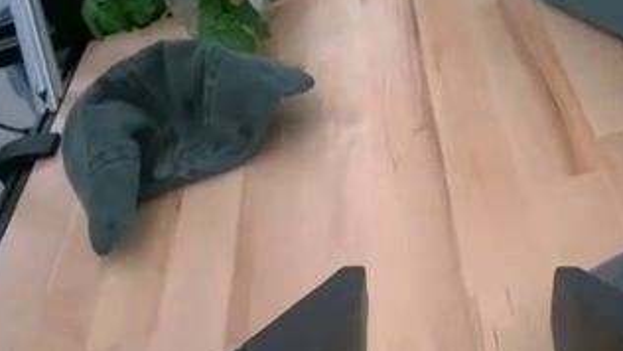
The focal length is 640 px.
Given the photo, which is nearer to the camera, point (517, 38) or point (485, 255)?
point (485, 255)

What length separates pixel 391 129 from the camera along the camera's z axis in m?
0.434

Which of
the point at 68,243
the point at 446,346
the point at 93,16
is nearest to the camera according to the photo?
the point at 446,346

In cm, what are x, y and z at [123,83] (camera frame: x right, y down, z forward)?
(-13.1, -6.5, 47.9)

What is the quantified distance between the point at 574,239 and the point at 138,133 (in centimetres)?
30.6

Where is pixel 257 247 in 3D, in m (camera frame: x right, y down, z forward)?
(-0.032, 0.045, 0.404)

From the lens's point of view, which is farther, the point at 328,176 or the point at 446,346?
the point at 328,176

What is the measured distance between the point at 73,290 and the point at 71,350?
47 millimetres

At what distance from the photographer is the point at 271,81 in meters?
0.450

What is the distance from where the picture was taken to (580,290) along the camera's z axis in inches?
3.53

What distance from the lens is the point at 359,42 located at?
519 mm

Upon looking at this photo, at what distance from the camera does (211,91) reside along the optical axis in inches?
18.23

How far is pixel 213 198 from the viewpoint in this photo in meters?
0.452

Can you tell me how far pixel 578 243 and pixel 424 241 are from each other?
0.085 meters

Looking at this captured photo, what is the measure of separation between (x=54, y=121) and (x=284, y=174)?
26.1cm

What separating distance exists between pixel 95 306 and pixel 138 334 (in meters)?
0.046

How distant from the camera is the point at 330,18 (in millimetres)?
561

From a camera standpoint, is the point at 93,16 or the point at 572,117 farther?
the point at 93,16

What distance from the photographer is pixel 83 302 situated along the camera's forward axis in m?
0.427

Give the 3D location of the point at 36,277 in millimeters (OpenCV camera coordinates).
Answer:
(-183, 69, 461)

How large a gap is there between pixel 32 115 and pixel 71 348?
30.9 cm

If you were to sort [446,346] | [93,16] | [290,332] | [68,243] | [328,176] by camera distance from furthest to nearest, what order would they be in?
[93,16] → [68,243] → [328,176] → [446,346] → [290,332]

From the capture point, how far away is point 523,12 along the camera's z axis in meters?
0.469
